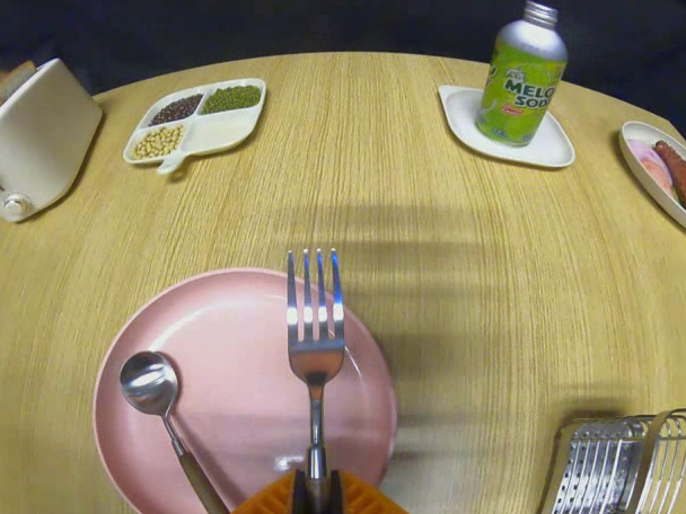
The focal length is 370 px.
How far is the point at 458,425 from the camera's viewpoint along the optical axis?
20.9 cm

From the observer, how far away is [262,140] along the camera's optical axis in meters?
0.356

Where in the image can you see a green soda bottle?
(521,76)

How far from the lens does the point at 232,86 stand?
41.2cm

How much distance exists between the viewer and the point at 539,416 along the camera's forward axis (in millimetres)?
206

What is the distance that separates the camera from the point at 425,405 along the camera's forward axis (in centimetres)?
21.8

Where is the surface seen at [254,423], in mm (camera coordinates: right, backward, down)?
(-57, -208, 120)

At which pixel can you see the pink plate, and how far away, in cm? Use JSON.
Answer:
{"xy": [242, 335], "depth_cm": 23.8}

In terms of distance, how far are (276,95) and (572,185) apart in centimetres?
33.8

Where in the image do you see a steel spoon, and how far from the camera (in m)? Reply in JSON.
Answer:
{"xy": [157, 402], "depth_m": 0.205}

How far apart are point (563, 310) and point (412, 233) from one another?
135mm

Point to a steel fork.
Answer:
[316,329]

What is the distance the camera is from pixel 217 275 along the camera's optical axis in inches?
9.43

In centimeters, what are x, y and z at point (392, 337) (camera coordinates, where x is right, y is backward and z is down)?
(3.4, -24.3, 6.2)

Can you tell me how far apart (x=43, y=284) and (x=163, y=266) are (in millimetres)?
155

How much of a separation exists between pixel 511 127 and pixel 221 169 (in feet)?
0.908

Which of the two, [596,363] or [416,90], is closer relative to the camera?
[596,363]

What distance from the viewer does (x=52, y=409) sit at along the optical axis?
219 mm

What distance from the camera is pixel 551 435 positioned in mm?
198

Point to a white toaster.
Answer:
(25, 141)

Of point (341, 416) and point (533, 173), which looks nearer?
point (341, 416)

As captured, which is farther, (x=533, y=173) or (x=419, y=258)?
(x=533, y=173)

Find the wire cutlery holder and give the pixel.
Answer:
(636,481)
